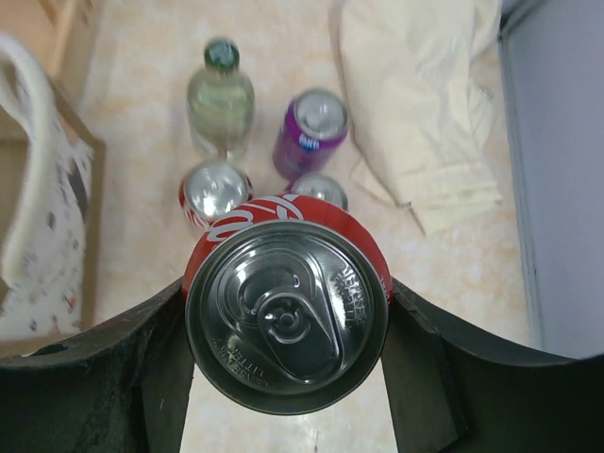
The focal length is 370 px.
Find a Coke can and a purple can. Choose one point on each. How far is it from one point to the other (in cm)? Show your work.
Coke can: at (214, 188), depth ~ 31.2 cm
Purple can: at (315, 123), depth ~ 34.7 cm
Offset in the image plane ~ 10.8 cm
Depth offset = 34.7 - 31.2 = 3.5 cm
Distance = sqrt(offset in the image plane**2 + depth offset**2) = sqrt(10.8**2 + 3.5**2) = 11.4 cm
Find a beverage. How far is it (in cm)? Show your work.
Position in the image: (219, 92)
Opposite edges: (187, 100), (254, 100)
Size in pixels = 254 - 187 = 67 px
True size ~ 5.9 cm
Distance from the camera = focal length * true size / size in pixels = 370 * 5.9 / 67 = 32.6 cm
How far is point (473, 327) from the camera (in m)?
0.091
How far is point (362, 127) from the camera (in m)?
0.462
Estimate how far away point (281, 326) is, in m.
0.097
